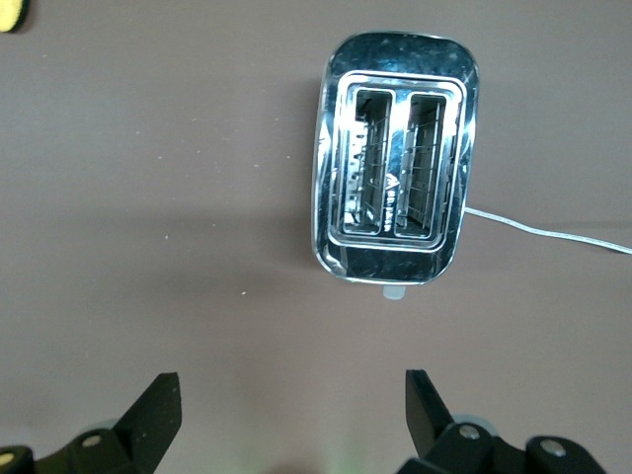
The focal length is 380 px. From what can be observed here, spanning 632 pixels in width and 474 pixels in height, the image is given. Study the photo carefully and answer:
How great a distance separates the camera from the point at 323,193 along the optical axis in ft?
1.255

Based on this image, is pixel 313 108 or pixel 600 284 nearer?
pixel 313 108

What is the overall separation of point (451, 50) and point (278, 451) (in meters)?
0.640

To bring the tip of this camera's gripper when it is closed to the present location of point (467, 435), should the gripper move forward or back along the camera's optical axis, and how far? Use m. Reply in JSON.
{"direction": "back", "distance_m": 0.062}

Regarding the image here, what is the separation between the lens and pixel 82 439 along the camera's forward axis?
103 millimetres

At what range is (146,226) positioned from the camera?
56.9 centimetres

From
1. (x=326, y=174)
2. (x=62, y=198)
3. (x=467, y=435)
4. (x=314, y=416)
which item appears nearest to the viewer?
(x=467, y=435)

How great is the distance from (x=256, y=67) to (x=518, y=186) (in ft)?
1.340

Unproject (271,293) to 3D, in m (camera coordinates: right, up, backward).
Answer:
(-0.073, -0.085, -0.589)

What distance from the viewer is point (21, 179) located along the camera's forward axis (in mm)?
554

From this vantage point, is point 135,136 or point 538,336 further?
point 538,336

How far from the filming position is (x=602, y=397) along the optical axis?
24.19 inches

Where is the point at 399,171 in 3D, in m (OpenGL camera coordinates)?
(0.079, 0.066, -0.373)

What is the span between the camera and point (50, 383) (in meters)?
0.621

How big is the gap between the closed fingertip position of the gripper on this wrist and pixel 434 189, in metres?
0.288

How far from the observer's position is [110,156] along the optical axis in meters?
0.548

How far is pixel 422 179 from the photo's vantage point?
436 mm

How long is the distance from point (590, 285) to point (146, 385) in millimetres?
716

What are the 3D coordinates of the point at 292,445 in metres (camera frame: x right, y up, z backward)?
(-0.043, -0.350, -0.642)

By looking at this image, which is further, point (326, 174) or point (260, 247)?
point (260, 247)

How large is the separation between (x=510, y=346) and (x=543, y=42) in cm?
44.3

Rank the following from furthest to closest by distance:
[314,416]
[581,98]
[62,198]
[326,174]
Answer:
[314,416], [62,198], [581,98], [326,174]

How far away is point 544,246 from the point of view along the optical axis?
22.28 inches

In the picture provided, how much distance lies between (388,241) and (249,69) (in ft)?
1.040

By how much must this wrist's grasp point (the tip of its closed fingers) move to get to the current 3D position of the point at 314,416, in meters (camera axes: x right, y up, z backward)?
(0.004, -0.235, -0.466)

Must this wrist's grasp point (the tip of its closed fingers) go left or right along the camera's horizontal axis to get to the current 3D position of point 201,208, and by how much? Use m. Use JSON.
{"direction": "left", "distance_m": 0.161}

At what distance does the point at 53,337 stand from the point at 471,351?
66.6 centimetres
